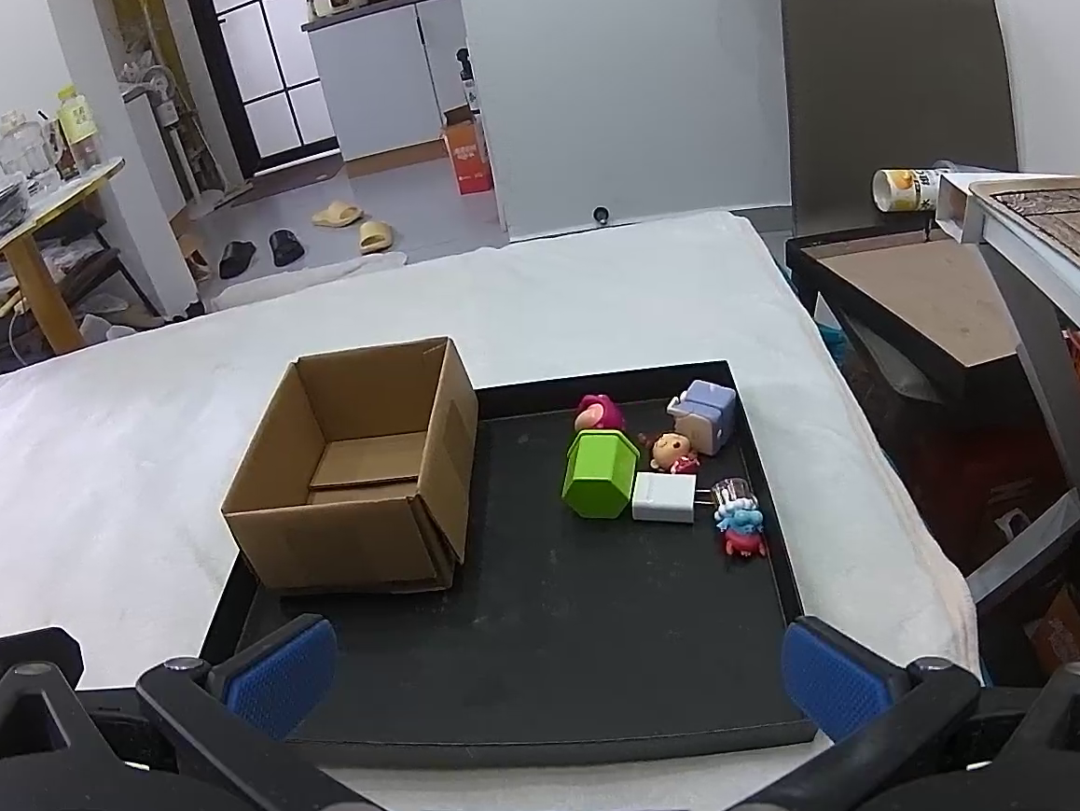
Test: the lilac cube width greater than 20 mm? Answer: yes
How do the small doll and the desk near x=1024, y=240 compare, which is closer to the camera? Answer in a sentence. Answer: The desk is in front.
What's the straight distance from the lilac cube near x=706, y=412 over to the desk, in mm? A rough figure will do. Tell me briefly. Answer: 270 mm
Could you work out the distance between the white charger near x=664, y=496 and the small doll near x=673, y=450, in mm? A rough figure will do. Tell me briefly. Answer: Estimated: 44 mm.
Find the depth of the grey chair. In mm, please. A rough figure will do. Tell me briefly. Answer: Depth: 790 mm.
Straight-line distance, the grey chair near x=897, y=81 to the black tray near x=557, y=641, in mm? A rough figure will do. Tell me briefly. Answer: Best guess: 873 mm.
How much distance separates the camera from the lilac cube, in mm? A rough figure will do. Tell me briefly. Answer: About 522 mm from the camera.
